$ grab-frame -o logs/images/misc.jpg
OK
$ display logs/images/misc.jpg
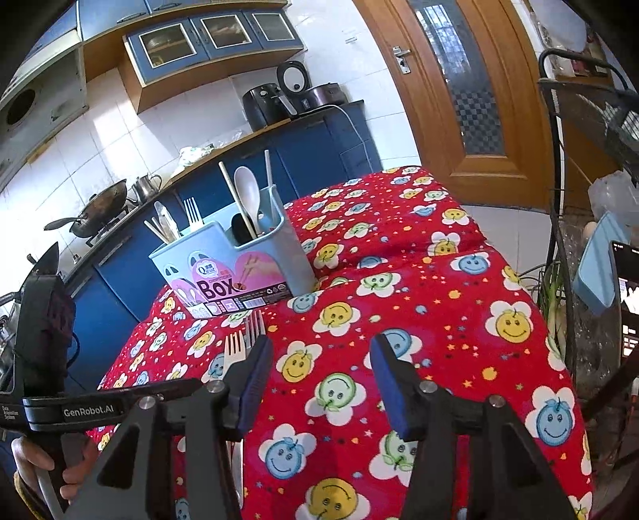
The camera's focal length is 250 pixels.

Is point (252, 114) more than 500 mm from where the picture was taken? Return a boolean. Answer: True
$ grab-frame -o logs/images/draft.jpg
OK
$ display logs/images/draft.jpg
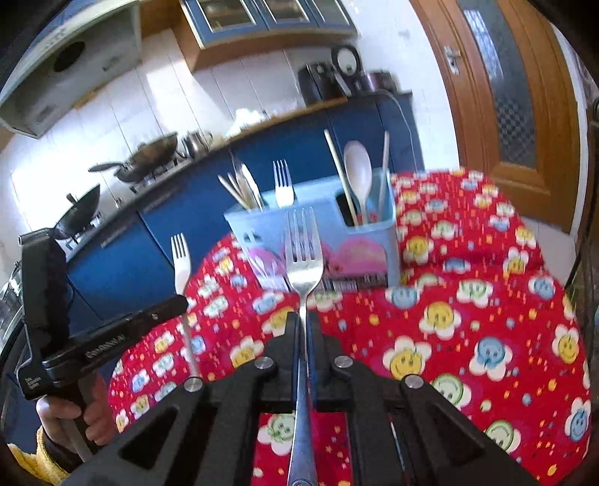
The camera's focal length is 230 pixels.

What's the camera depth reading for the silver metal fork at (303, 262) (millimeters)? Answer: 145 mm
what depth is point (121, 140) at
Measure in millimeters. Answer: 794 mm
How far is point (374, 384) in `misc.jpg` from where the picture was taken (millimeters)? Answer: 143 mm
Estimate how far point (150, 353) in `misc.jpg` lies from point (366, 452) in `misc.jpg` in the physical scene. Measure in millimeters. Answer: 326 mm
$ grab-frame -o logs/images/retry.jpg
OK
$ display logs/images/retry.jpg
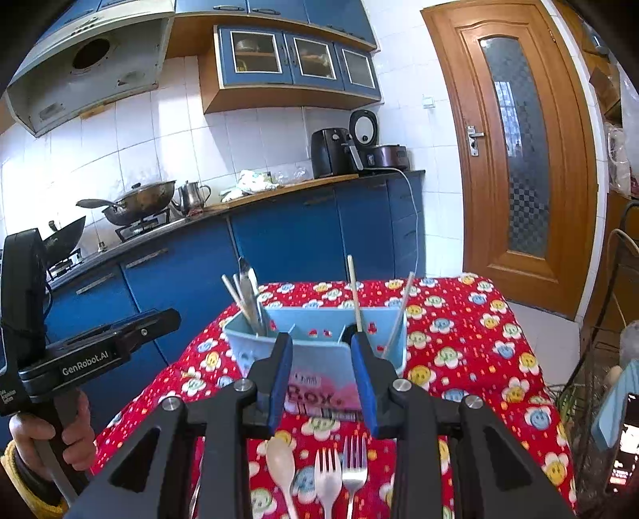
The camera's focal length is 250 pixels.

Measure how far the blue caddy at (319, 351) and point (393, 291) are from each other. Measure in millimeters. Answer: 299 mm
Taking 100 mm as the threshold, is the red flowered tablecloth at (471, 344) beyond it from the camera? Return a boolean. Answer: True
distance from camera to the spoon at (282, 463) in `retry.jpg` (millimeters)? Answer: 185 mm
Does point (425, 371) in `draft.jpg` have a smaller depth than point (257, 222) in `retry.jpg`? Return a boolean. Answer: True
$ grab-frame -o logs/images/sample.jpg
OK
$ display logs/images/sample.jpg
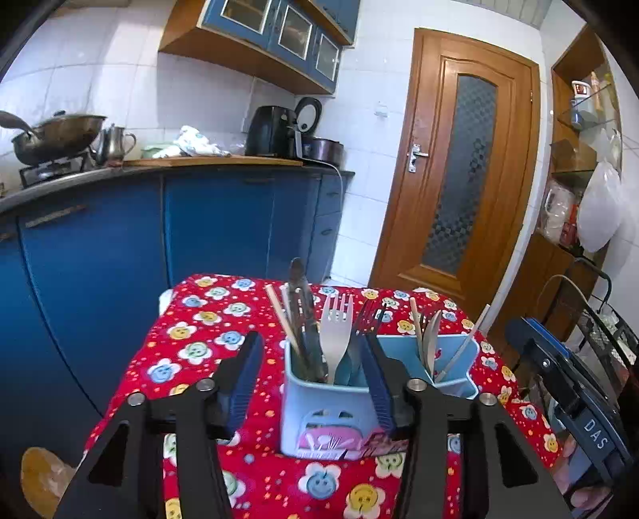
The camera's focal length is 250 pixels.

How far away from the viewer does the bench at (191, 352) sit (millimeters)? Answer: 274 mm
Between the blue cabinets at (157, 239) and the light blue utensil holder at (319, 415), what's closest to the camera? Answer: The light blue utensil holder
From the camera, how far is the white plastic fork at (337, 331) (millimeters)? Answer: 196 mm
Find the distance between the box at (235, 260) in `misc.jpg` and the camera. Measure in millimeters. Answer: 241 mm
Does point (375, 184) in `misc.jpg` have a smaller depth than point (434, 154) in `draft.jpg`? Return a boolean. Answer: True
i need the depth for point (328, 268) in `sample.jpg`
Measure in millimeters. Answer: 1728 mm
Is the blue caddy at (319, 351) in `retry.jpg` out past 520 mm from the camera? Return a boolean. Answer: False
